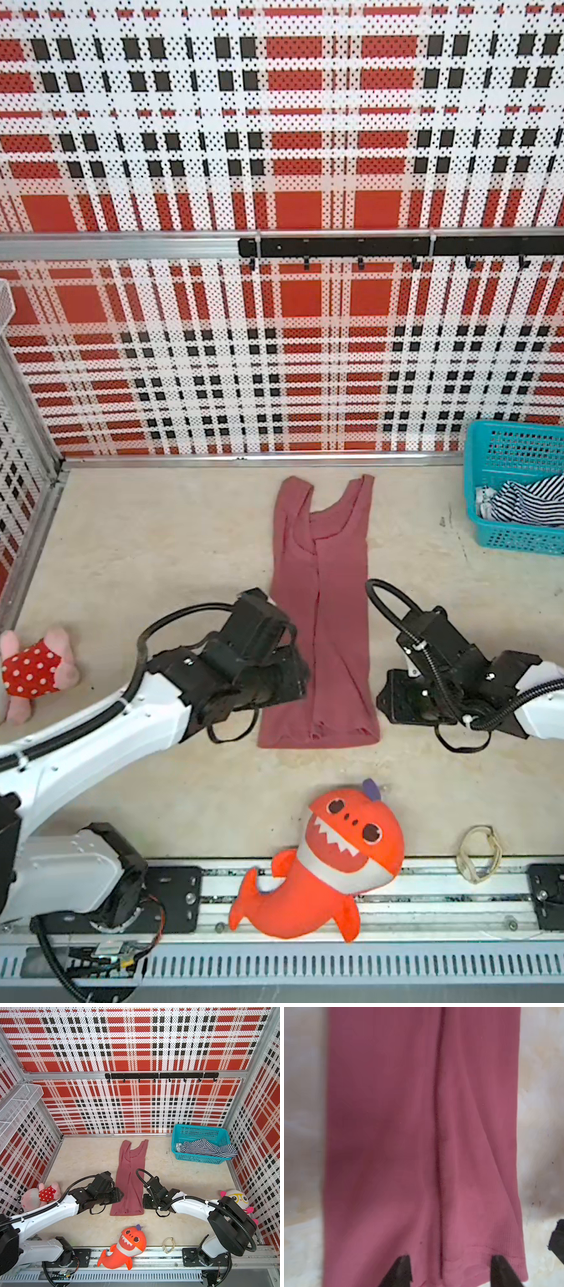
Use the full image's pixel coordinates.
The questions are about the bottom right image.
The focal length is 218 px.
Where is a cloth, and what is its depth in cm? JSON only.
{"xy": [404, 1104], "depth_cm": 16.5}
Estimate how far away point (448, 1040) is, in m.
0.171
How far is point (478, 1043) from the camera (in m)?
0.187
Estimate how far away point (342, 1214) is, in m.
0.150
